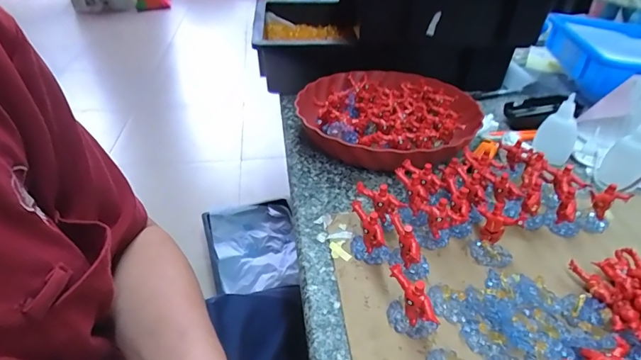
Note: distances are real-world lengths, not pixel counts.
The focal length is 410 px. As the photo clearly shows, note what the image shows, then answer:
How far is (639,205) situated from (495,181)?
188 mm

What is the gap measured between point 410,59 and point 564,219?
1.142 feet

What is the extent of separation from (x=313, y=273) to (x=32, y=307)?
221 millimetres

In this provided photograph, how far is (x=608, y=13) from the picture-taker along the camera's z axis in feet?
2.98

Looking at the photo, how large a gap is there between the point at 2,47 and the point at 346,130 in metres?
0.34

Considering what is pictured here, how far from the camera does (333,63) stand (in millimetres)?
695

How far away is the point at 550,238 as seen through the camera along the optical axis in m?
0.41

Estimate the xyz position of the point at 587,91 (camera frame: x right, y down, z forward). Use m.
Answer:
(0.445, -0.147, 0.677)

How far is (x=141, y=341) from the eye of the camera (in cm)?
26.1

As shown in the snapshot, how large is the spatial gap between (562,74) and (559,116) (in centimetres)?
30.8

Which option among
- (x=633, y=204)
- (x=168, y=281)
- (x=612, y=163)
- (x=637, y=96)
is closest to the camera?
(x=168, y=281)

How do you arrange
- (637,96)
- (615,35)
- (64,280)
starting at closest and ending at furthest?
1. (64,280)
2. (637,96)
3. (615,35)

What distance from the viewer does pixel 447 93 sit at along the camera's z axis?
1.923 ft

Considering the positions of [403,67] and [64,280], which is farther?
[403,67]

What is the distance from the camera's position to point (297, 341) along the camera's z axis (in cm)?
53.9

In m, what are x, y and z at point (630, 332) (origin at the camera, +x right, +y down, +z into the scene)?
(0.222, 0.109, 0.291)

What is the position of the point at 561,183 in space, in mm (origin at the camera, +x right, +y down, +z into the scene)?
(245, 4, 413)

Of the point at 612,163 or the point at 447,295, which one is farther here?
the point at 612,163

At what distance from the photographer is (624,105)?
0.56 m

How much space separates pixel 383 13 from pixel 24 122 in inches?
18.57

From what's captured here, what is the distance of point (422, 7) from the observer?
0.54 m

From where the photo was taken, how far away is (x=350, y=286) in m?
0.36

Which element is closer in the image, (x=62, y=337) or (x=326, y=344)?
(x=62, y=337)
